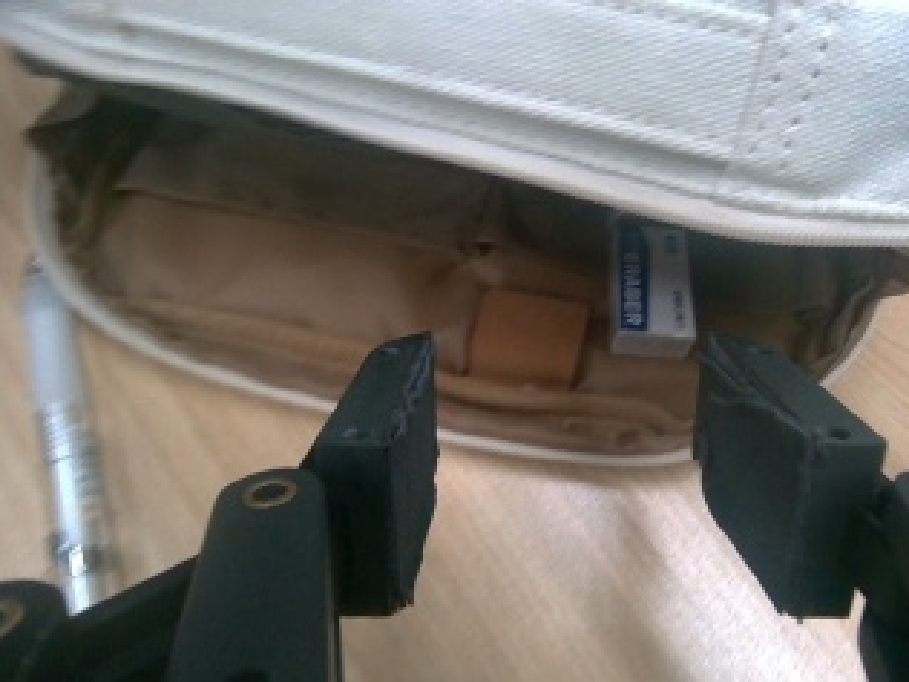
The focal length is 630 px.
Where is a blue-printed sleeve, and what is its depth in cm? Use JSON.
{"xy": [651, 289], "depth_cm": 15.8}
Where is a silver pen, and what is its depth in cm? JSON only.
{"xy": [56, 418], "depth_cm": 16.1}
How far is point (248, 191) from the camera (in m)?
0.187
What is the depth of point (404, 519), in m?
0.076
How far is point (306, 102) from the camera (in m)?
0.116
